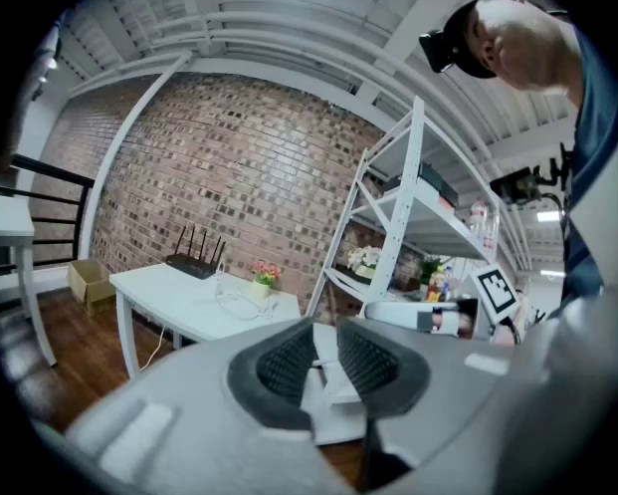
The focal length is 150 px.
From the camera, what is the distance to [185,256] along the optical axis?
751 mm

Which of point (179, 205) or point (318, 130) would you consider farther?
point (318, 130)

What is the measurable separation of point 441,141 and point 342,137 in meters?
0.722

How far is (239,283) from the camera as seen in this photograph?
2.785 feet

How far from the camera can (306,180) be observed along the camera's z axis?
3.180 feet

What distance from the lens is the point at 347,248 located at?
1.041 meters

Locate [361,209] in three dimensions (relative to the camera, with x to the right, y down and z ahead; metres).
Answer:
(0.307, -0.221, 0.826)

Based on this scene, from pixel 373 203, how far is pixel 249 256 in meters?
0.792

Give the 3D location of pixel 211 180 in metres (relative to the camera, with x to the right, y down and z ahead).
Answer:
(-0.663, -0.446, 0.868)

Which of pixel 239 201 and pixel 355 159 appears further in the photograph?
pixel 355 159

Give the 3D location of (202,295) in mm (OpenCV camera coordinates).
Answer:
(-451, 203, 550)

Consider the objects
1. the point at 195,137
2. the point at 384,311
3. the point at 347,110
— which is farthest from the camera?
the point at 347,110

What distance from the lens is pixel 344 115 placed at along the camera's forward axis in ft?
3.204

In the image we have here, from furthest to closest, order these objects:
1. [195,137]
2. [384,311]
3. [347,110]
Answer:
[347,110], [195,137], [384,311]

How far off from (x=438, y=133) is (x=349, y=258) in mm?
790

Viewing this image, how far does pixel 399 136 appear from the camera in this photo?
23.67 inches

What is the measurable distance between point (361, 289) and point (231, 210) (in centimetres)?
89.2

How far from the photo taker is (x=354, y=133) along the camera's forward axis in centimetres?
100.1

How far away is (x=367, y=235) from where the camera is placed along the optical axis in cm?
106.1

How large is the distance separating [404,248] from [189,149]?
185.1cm

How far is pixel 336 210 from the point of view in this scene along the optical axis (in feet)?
3.334

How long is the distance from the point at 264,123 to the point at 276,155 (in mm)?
304
